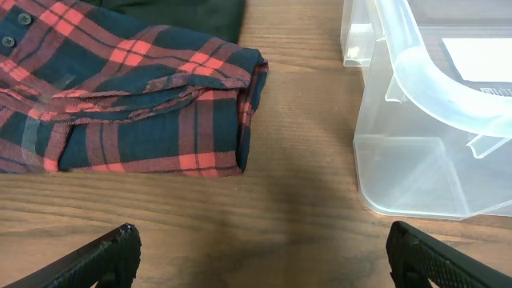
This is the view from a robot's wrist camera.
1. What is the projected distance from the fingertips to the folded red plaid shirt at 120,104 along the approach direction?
136 millimetres
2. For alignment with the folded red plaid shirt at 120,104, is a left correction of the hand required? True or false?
true
